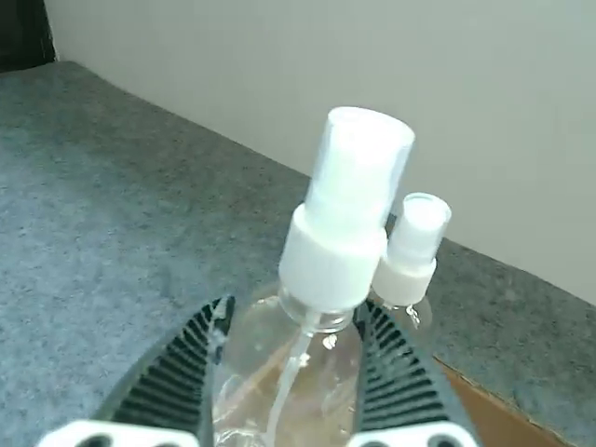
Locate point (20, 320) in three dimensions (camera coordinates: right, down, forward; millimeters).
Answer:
(-175, 59, 255)

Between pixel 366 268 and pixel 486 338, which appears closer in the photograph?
pixel 366 268

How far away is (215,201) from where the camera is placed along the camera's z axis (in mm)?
369

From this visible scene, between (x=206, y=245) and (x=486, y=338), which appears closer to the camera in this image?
(x=486, y=338)

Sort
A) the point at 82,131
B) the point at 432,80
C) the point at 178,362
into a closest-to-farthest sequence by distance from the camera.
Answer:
the point at 178,362 < the point at 432,80 < the point at 82,131

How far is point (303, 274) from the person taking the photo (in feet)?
0.343

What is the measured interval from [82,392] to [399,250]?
7.40 inches

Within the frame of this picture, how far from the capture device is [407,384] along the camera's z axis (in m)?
0.087

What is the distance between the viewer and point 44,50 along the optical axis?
544 millimetres

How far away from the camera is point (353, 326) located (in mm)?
114

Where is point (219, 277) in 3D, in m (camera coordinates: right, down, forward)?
(-0.064, 0.039, 0.301)

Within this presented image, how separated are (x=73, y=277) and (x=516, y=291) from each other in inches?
12.76

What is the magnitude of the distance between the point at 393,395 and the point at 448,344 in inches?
8.44

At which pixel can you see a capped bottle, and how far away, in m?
(321, 279), 0.103 m

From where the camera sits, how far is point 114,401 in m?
0.078

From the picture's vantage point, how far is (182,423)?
81 mm

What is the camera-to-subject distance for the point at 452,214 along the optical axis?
1.171 ft

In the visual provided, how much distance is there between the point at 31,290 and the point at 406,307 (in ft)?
0.798
